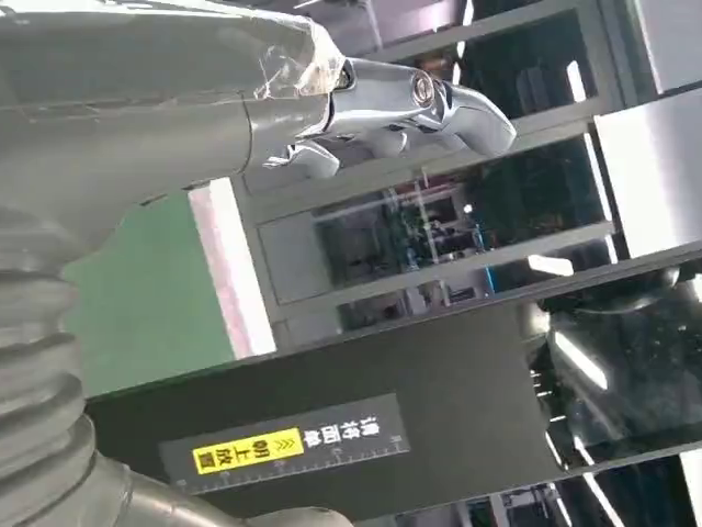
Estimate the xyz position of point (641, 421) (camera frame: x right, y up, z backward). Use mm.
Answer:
(213, -116, -322)

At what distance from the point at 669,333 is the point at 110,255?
601 millimetres

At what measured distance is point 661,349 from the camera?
318 mm

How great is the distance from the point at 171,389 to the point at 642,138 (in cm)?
228.5

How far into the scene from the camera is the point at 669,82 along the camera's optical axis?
195.1 centimetres

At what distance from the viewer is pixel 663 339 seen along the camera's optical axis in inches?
12.51

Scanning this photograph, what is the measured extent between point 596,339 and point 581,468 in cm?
9.8

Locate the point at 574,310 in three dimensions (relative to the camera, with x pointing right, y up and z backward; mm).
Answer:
(164, -34, -331)

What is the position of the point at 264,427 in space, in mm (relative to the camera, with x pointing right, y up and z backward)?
(-68, -132, -385)

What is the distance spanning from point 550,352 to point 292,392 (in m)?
0.202

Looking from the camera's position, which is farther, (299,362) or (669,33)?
(669,33)

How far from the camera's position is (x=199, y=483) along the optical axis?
39.9 centimetres

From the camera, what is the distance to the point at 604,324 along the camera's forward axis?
326mm

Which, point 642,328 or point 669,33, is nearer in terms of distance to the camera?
point 642,328

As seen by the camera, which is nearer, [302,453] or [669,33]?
[302,453]

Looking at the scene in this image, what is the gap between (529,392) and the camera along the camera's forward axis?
1.113ft

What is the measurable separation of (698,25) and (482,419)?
2394 millimetres

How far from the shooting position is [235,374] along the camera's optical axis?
0.389m

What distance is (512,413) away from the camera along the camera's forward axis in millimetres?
342

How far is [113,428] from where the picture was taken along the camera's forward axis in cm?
41.6

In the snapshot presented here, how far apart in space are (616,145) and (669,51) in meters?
0.454
